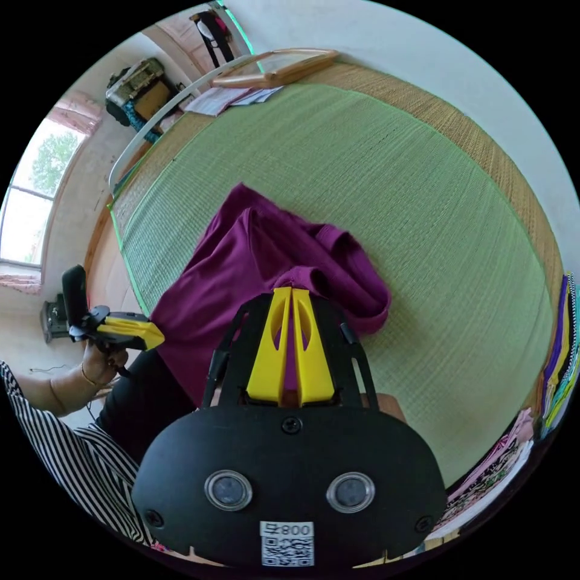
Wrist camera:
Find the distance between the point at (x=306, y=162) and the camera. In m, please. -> 0.294 m.
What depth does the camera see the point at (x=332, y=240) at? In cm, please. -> 25.1 cm.
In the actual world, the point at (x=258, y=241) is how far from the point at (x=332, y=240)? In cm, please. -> 11.9 cm.
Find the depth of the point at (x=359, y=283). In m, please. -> 0.252 m.
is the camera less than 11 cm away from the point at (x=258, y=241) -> Nope.
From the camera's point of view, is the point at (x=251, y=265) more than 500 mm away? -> Nope.
